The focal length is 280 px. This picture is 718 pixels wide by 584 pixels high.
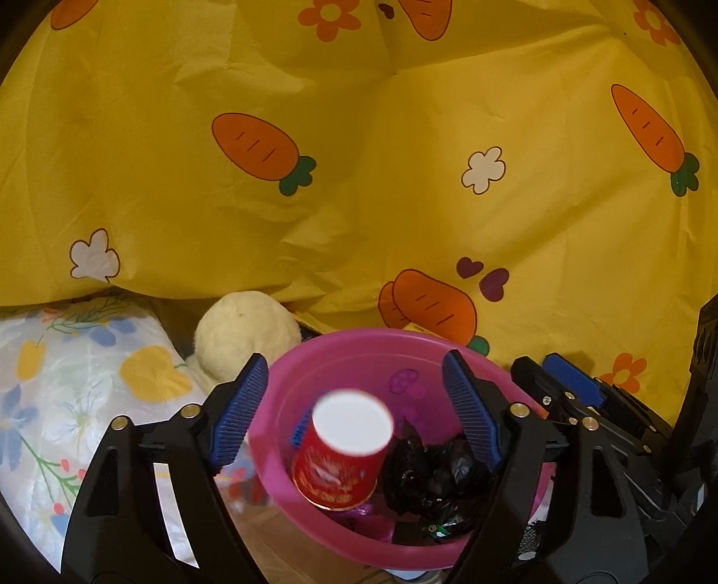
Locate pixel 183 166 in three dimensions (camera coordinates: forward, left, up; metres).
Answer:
(0.267, 0.214, 0.148)

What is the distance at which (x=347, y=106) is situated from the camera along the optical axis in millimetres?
344

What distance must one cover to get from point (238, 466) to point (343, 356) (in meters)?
0.150

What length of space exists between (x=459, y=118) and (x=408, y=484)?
16.77 inches

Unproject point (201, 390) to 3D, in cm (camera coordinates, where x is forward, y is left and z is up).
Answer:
(22.6, 15.2, -10.3)

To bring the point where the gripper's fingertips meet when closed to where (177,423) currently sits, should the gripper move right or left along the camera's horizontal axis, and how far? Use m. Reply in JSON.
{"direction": "left", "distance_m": 0.058}

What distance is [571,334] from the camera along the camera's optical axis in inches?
11.07

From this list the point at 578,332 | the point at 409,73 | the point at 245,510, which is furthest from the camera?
the point at 409,73

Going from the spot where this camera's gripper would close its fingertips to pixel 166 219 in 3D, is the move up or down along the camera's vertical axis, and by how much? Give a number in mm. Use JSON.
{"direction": "up", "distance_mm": 114}

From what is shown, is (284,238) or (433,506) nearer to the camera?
(433,506)

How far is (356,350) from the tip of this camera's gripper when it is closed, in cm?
15.2

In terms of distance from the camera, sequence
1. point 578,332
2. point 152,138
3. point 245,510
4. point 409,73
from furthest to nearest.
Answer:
point 409,73 > point 578,332 > point 152,138 > point 245,510

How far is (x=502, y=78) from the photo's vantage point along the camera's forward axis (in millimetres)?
248

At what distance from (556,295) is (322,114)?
407 millimetres

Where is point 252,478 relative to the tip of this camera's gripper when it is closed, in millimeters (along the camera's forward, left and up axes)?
(33, 80, -115)

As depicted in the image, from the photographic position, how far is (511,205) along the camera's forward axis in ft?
0.936

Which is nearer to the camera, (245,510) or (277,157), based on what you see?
(245,510)

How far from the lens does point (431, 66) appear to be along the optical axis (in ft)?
1.001

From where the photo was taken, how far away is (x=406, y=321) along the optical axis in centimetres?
43.8

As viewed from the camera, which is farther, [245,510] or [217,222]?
[217,222]

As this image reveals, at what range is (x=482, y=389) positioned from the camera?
8.9 cm

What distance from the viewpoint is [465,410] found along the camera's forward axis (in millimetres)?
93

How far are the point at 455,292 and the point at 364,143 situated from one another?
0.874 ft

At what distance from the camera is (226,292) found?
368 mm

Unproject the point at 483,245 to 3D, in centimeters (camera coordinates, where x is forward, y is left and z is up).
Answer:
(31.6, -16.1, 5.1)

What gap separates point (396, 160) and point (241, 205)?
0.788 ft

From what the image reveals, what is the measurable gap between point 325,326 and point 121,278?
35.6cm
